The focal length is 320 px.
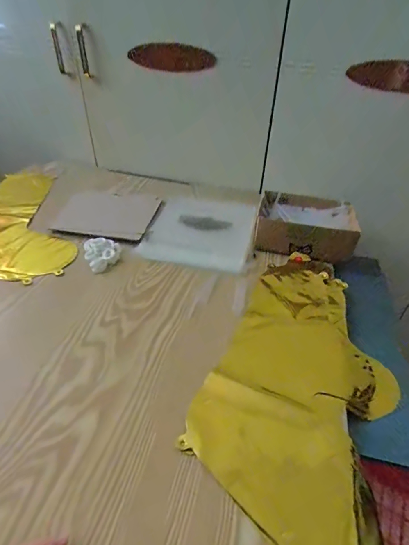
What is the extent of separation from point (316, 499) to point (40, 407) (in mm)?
312

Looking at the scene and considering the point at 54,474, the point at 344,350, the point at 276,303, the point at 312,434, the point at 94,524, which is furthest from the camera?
the point at 276,303

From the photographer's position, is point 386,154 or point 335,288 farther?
point 386,154

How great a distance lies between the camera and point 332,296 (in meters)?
0.525

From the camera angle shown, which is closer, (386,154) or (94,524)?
(94,524)

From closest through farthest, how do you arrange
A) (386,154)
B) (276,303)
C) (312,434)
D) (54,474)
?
(54,474), (312,434), (276,303), (386,154)

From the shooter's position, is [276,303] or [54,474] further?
[276,303]

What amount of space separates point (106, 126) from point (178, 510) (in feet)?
2.462

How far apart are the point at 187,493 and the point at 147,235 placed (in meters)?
0.460

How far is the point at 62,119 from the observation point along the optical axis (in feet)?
2.087

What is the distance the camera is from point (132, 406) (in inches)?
14.89

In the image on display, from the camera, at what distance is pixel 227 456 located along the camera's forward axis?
0.333 meters

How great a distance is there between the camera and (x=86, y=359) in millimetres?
426

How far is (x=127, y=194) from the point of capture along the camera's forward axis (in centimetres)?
80.9

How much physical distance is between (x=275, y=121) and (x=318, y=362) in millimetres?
570

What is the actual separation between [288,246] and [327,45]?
1.334 feet

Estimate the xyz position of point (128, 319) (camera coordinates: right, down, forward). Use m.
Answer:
(-0.116, 0.071, 0.484)

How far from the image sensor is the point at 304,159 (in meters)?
0.777

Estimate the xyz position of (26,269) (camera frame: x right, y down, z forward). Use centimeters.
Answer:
(-31.7, -0.5, 56.6)

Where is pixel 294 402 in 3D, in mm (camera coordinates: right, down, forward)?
(108, 157, 385)

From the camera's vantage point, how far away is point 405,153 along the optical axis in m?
0.765

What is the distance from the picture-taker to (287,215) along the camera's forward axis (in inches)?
26.44

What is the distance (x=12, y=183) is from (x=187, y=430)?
0.806 meters
